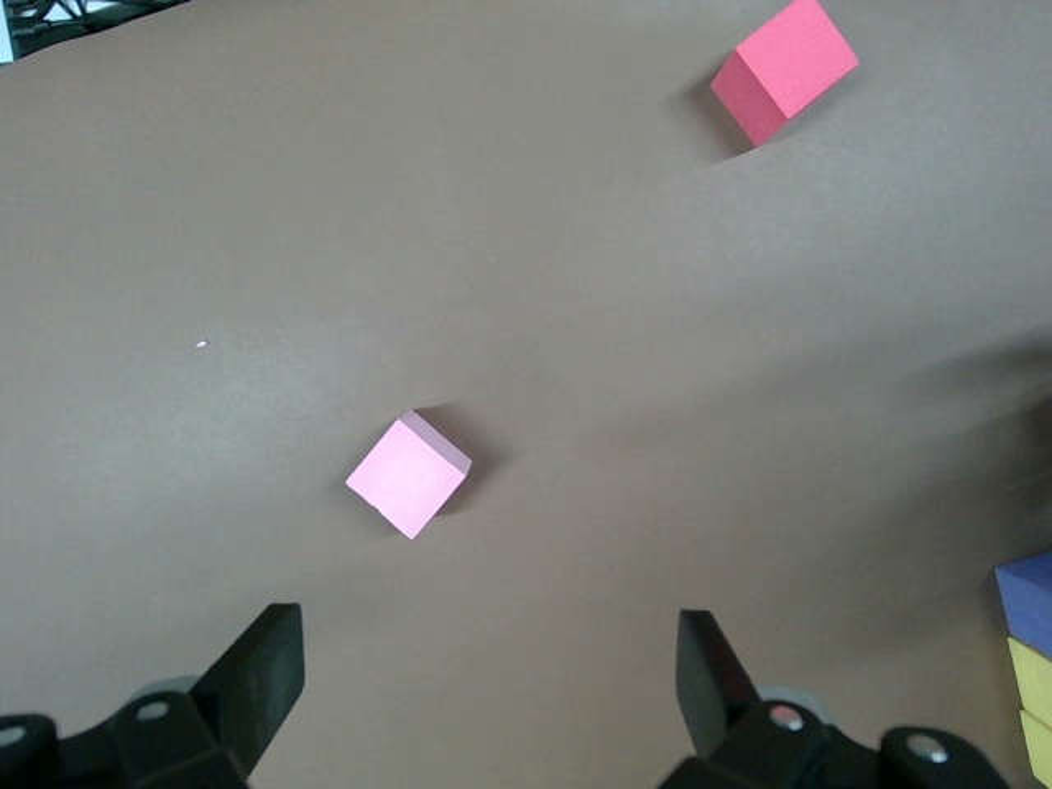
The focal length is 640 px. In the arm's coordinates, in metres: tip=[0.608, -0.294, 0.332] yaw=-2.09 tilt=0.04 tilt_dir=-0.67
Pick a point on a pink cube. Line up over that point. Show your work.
Pink cube: at (794, 58)
Going straight down, the gripper lands at: (516, 458)
Error right in the image ~ 0.192 m
Error up in the image ~ 0.273 m
Image right, in the arm's axes = (cos(yaw), sin(yaw)) = (cos(-2.09), sin(-2.09)) = (-0.496, -0.868)
Image up, in the arm's axes = (-sin(yaw), cos(yaw)) = (0.868, -0.496)
Move = error right * image right + error up * image up = 0.192 * (-0.496, -0.868) + 0.273 * (0.868, -0.496) = (0.142, -0.302) m
Goal = tip + move = (0.608, -0.294) + (0.142, -0.302) = (0.750, -0.596) m
Length of the move = sqrt(0.142**2 + (-0.302)**2) = 0.334 m
Already lined up (within 0.02 m)? 0.334 >= 0.02, so no
